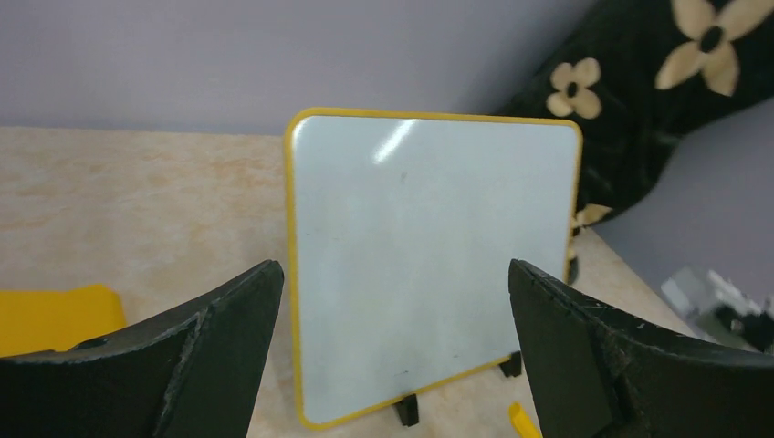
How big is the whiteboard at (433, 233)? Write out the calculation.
Actual size ≈ 27.5 cm
Opposite edges: (433, 114), (433, 386)
Size in pixels = 386 − 114 = 272 px
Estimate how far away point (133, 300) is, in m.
0.40
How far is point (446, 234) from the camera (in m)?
0.38
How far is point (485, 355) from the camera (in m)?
0.45
